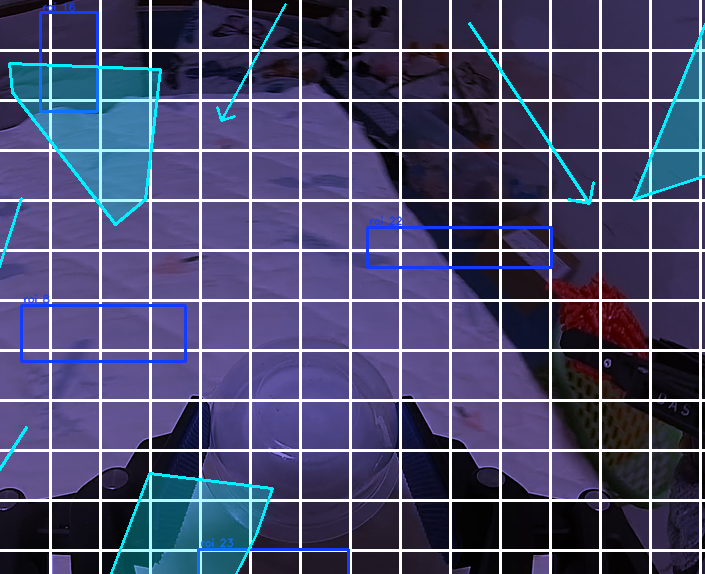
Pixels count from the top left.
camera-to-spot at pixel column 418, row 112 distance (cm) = 102.4
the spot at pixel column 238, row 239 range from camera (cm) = 28.5
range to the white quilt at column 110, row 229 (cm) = 25.2
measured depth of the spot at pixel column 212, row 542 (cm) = 13.7
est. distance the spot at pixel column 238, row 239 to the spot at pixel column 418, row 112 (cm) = 91.6
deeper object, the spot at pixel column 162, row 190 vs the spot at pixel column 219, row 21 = spot at pixel column 219, row 21
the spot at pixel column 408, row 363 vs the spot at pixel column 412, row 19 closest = spot at pixel column 408, row 363
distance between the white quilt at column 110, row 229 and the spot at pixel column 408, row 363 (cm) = 23.9
